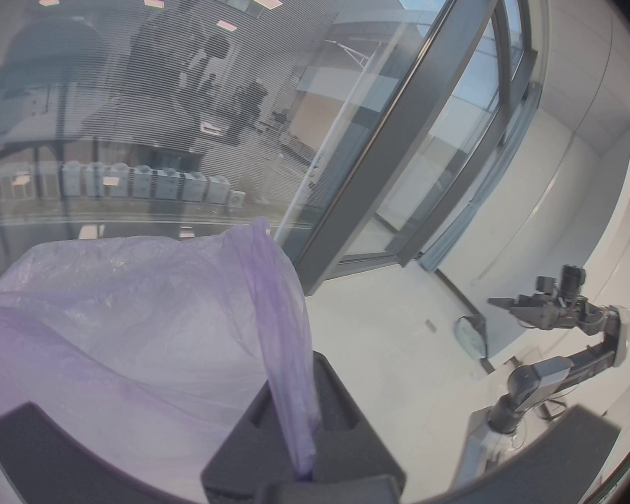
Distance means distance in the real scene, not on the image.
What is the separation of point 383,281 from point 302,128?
1.421 meters

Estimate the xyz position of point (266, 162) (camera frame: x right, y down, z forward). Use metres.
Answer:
(-0.139, -0.264, 0.541)

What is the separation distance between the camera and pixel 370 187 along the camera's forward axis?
0.705 metres

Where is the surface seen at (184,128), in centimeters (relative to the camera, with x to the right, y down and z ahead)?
(-28.8, -28.0, 34.5)

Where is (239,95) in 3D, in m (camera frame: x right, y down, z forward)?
(-0.171, -0.369, 0.370)

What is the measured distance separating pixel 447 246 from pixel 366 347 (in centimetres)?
237.5

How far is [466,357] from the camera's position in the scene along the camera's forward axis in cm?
136.6

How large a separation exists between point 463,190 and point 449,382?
72.66 inches

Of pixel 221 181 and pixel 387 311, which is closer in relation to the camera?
pixel 221 181

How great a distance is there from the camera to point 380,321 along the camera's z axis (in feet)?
3.805

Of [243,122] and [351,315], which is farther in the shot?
[351,315]

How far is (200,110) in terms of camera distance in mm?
340

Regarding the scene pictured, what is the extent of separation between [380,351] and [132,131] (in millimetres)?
1253

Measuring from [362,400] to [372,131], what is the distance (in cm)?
104.0

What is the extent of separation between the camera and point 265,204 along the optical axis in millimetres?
638

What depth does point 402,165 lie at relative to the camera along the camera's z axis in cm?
65.5

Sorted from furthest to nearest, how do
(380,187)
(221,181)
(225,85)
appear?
(380,187)
(221,181)
(225,85)

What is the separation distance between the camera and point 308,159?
2.043 ft

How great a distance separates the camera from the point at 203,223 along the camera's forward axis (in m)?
0.543

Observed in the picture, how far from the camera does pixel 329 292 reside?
3.756 ft

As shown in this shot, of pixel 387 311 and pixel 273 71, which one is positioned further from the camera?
pixel 387 311

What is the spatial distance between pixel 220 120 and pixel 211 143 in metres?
0.060

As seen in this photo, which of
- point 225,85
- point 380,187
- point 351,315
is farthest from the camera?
point 351,315
